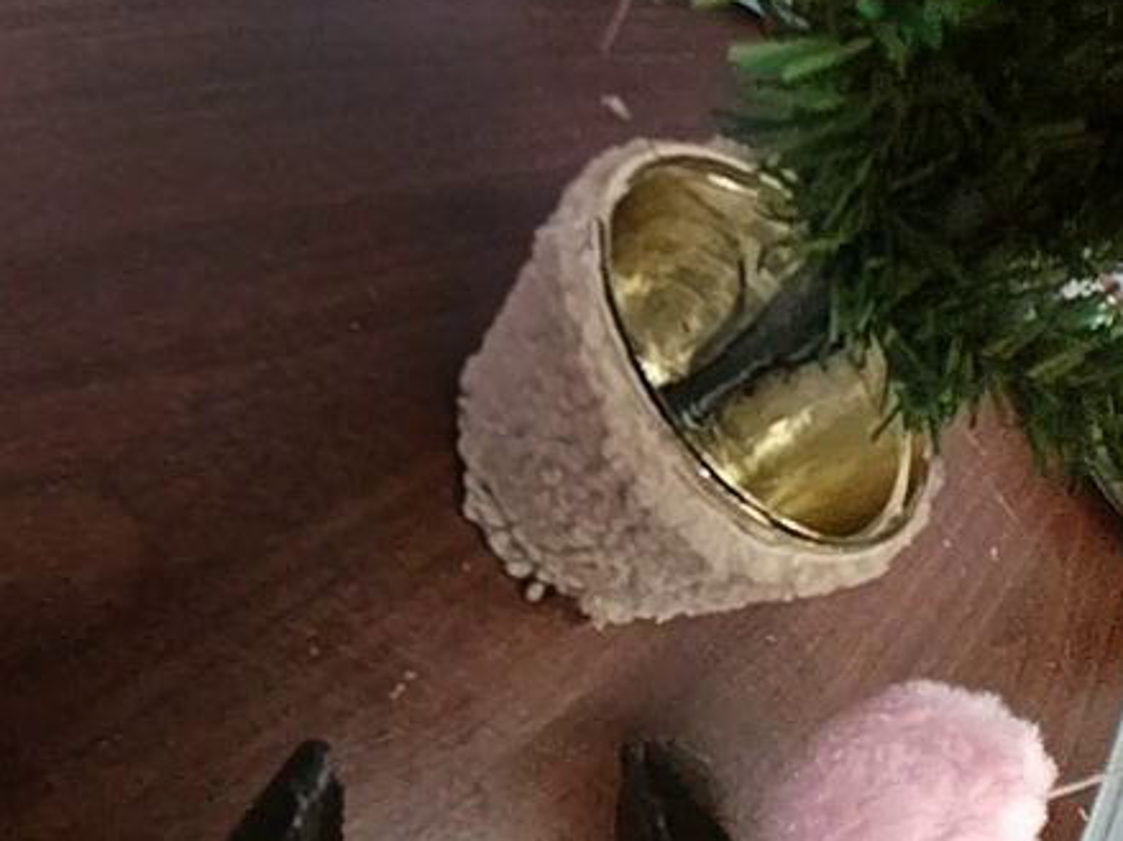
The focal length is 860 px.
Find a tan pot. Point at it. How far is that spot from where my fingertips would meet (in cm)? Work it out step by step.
Where the fingertips would meet: at (481, 784), depth ≈ 9.3 cm
Tan pot: at (640, 517), depth ≈ 14.9 cm
Forward = object depth - fingertip depth = 14.9 - 9.3 = 5.6 cm
Right of the fingertips ≈ 2.9 cm
Down from the fingertips ≈ -2.1 cm
Straight-line distance = √(forward² + right² + down²) = √(5.6² + 2.9² + (-2.1)²) = 6.6 cm
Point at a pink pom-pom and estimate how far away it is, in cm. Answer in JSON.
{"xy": [906, 816], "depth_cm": 14.2}
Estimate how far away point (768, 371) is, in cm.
18.1
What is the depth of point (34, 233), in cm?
17.5
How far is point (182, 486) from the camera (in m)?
0.17
